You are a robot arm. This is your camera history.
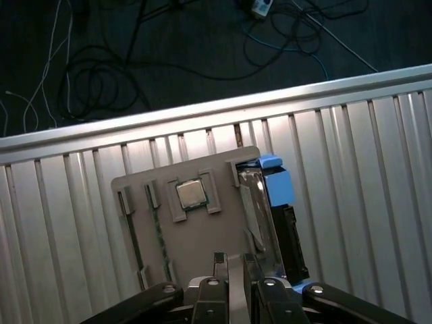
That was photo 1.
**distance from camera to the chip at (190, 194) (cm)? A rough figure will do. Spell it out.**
thirty-five centimetres

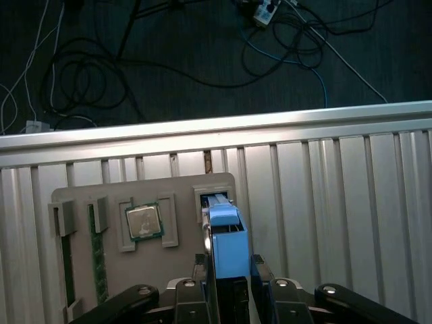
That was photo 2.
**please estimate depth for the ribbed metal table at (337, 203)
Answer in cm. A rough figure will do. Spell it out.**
thirty-three centimetres

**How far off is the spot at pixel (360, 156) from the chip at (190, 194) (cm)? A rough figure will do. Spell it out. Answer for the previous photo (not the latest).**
twenty-five centimetres

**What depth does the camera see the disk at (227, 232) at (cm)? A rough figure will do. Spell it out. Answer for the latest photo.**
fifteen centimetres

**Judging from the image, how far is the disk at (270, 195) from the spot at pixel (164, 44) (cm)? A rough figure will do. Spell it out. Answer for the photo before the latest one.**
one hundred twenty centimetres

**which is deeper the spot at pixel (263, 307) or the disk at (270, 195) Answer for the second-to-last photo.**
the disk at (270, 195)

